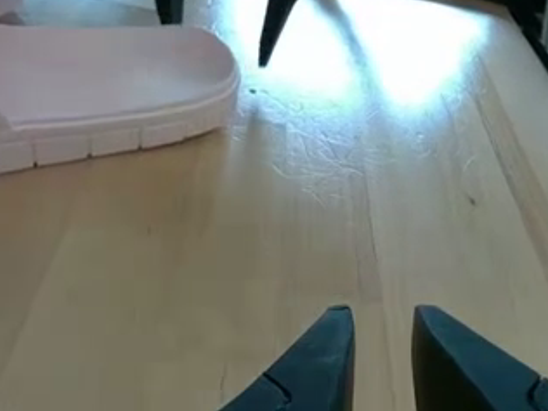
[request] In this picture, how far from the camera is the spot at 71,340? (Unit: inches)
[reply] 8.4 inches
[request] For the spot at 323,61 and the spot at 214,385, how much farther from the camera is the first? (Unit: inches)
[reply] 8.1 inches
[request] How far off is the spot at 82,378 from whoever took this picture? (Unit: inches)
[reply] 8.0 inches
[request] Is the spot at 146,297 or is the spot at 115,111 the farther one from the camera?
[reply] the spot at 115,111
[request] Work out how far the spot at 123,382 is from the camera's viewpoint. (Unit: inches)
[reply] 8.0 inches
